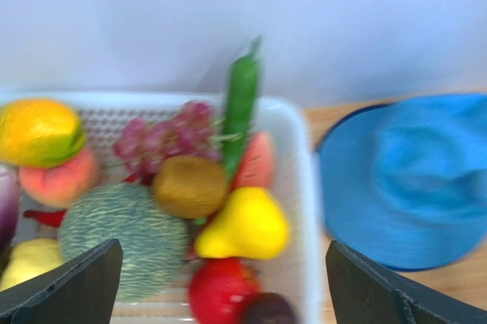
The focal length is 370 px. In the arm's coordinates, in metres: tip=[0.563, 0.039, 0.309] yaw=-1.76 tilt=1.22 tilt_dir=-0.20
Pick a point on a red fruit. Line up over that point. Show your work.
Red fruit: at (220, 292)
Going straight down, the gripper lands at: (220, 300)
Error right in the picture ≈ -0.001 m
Error up in the picture ≈ 0.008 m
Picture right, in the arm's axes = (cos(yaw), sin(yaw)) = (cos(-1.76), sin(-1.76)) = (-0.188, -0.982)
Picture up, in the arm's axes = (-sin(yaw), cos(yaw)) = (0.982, -0.188)
Move = error right × picture right + error up × picture up = -0.001 × (-0.188, -0.982) + 0.008 × (0.982, -0.188) = (0.008, -0.001) m
Target = tip + move = (0.563, 0.039) + (0.008, -0.001) = (0.571, 0.038) m
Length of the move = √(0.008² + (-0.001)²) = 0.008 m
Already lined up (within 0.02 m)? 0.008 < 0.02, so yes
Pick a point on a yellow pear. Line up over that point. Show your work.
Yellow pear: at (246, 224)
Going straight down, the gripper lands at: (220, 300)
Error right in the picture ≈ 0.021 m
Error up in the picture ≈ 0.060 m
Picture right, in the arm's axes = (cos(yaw), sin(yaw)) = (cos(-1.76), sin(-1.76)) = (-0.188, -0.982)
Picture up, in the arm's axes = (-sin(yaw), cos(yaw)) = (0.982, -0.188)
Move = error right × picture right + error up × picture up = 0.021 × (-0.188, -0.982) + 0.060 × (0.982, -0.188) = (0.055, -0.032) m
Target = tip + move = (0.563, 0.039) + (0.055, -0.032) = (0.618, 0.007) m
Length of the move = √(0.055² + (-0.032)²) = 0.064 m
Already lined up (within 0.02 m)? 0.064 ≥ 0.02, so no
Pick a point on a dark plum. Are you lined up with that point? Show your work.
Dark plum: at (269, 322)
Going straight down, the gripper lands at: (220, 300)
Error right in the picture ≈ 0.040 m
Error up in the picture ≈ -0.020 m
Picture right, in the arm's axes = (cos(yaw), sin(yaw)) = (cos(-1.76), sin(-1.76)) = (-0.188, -0.982)
Picture up, in the arm's axes = (-sin(yaw), cos(yaw)) = (0.982, -0.188)
Move = error right × picture right + error up × picture up = 0.040 × (-0.188, -0.982) + (-0.020) × (0.982, -0.188) = (-0.027, -0.036) m
Target = tip + move = (0.563, 0.039) + (-0.027, -0.036) = (0.536, 0.003) m
Length of the move = √((-0.027)² + (-0.036)²) = 0.045 m
Lined up (within 0.02 m)? 0.045 ≥ 0.02, so no
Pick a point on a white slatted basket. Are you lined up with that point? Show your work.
White slatted basket: at (309, 211)
Going straight down, the gripper lands at: (220, 300)
Error right in the picture ≈ 0.082 m
Error up in the picture ≈ 0.081 m
Picture right, in the arm's axes = (cos(yaw), sin(yaw)) = (cos(-1.76), sin(-1.76)) = (-0.188, -0.982)
Picture up, in the arm's axes = (-sin(yaw), cos(yaw)) = (0.982, -0.188)
Move = error right × picture right + error up × picture up = 0.082 × (-0.188, -0.982) + 0.081 × (0.982, -0.188) = (0.064, -0.096) m
Target = tip + move = (0.563, 0.039) + (0.064, -0.096) = (0.627, -0.057) m
Length of the move = √(0.064² + (-0.096)²) = 0.115 m
Lined up (within 0.02 m)? 0.115 ≥ 0.02, so no
